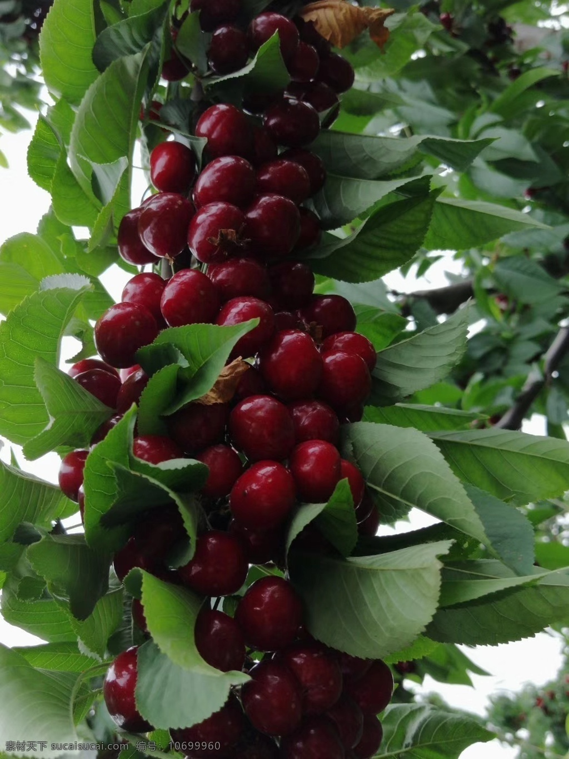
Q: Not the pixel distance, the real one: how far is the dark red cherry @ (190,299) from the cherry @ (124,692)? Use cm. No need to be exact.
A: 13 cm
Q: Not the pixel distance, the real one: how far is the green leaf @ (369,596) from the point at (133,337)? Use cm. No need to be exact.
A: 12 cm
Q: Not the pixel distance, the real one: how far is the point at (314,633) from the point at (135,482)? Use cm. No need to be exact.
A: 8 cm
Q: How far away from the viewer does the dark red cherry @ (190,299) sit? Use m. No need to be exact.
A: 0.39 m
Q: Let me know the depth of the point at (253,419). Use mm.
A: 367 mm
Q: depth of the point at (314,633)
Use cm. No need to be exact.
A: 35 cm
